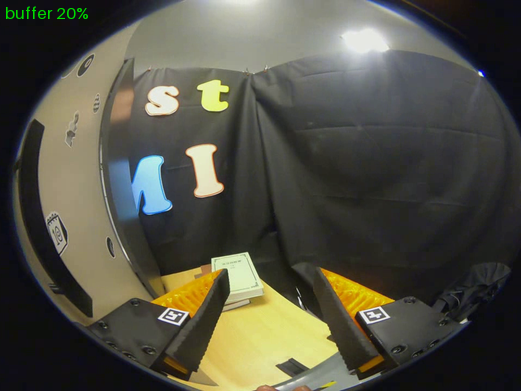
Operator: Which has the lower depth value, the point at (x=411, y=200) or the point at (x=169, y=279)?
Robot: The point at (x=411, y=200).
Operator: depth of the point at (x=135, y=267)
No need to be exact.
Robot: 30 centimeters.
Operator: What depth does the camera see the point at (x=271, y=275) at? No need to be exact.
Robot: 106 centimeters.
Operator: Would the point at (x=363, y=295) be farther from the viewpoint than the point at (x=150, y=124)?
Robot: No.
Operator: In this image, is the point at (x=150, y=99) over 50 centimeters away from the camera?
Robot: Yes.
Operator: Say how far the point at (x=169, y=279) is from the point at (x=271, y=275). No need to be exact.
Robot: 66 centimeters.
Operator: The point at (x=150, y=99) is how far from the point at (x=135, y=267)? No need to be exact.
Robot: 87 centimeters.
